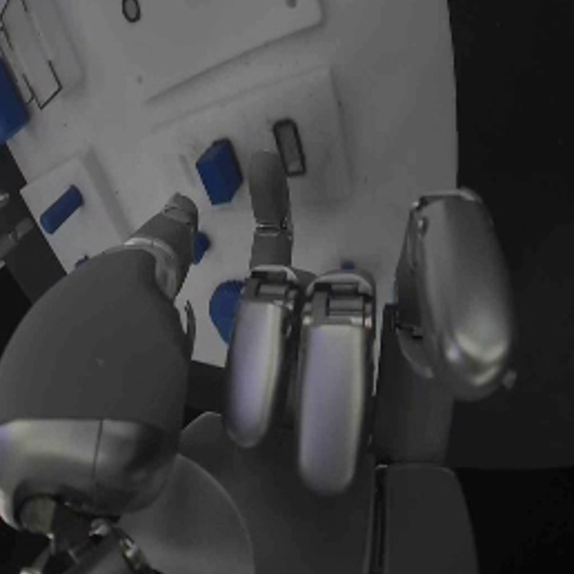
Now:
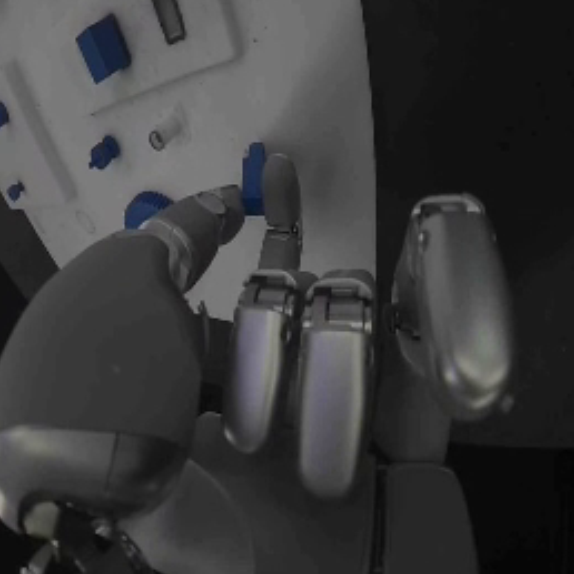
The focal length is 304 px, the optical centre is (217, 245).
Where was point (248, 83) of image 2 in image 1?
[352, 211]
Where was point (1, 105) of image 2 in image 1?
[74, 190]
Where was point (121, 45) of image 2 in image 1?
[235, 168]
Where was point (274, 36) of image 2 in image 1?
[381, 179]
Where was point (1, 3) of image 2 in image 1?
[78, 92]
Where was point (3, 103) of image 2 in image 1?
[77, 188]
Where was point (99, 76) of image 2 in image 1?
[217, 198]
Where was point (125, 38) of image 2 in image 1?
[240, 163]
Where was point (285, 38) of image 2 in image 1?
[391, 181]
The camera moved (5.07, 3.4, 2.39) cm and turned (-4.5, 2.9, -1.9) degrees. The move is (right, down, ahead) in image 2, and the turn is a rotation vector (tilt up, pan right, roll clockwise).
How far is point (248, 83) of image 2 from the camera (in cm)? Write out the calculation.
Match in image 1: (352, 211)
Lens distortion: too large to triangulate
Estimated depth ≈ 12.9 cm
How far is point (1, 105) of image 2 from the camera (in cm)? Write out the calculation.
Match in image 1: (74, 190)
Lens distortion: too large to triangulate
Estimated depth ≈ 20.5 cm
